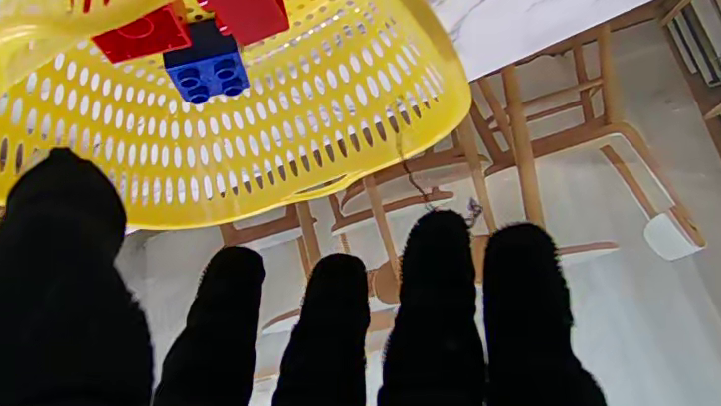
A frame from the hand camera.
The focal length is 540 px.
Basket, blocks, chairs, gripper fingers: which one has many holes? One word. Basket
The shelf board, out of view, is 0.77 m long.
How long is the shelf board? 0.77 m
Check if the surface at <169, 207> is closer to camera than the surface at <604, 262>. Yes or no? yes
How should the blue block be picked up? Grip its sides gently.
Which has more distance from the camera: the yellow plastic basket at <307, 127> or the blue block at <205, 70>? The yellow plastic basket is the more distant one.
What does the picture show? Black gripper fingers reach toward a yellow perforated basket holding red and blue toy blocks, with wooden chairs in the background.
